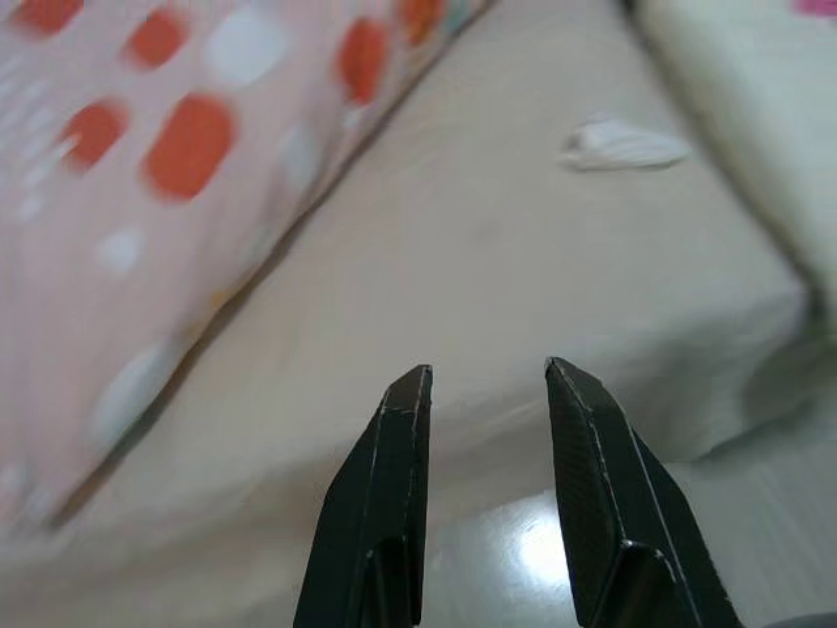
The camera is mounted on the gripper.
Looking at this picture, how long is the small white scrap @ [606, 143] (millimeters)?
roughly 87 mm
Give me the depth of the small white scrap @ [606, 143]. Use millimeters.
roughly 435 mm
